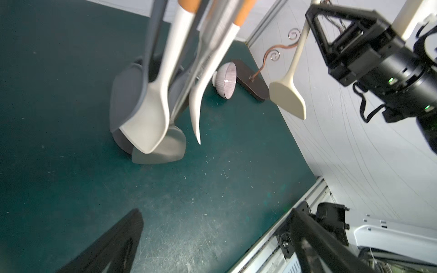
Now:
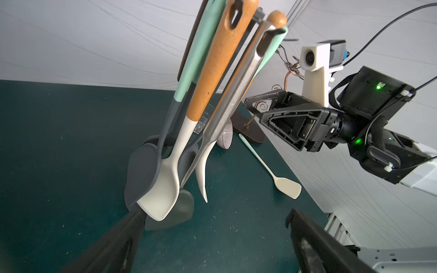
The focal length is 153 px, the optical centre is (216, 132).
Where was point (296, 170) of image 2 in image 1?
[295, 132]
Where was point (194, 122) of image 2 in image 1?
[190, 14]
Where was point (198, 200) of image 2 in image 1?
[191, 143]
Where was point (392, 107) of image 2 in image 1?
moved
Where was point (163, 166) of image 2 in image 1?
[150, 90]
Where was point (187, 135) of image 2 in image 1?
[178, 38]
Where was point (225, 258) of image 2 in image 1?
[213, 199]
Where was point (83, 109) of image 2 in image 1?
[60, 23]
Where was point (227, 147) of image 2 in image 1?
[227, 96]
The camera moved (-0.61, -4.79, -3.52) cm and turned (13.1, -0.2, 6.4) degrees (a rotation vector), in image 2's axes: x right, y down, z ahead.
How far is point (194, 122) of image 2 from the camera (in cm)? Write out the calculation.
Same point in image 1: (190, 14)
Lens distortion: small, but non-square pixels can throw off triangulation
Depth by eye ≈ 18.5 cm
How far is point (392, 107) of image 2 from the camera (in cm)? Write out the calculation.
Same point in image 1: it moved, so can't triangulate
Depth by eye ≈ 21.9 cm
